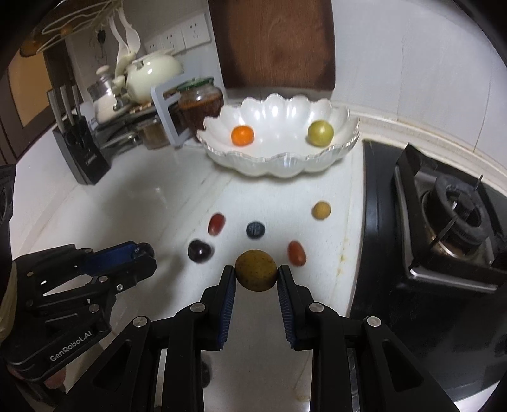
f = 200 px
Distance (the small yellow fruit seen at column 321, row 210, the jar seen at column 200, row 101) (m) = 0.319
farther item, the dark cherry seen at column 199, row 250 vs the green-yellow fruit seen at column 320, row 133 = green-yellow fruit
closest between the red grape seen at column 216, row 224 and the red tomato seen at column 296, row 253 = red tomato
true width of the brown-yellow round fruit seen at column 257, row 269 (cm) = 2.6
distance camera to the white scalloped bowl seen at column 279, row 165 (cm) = 23.3
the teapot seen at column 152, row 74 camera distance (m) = 0.324
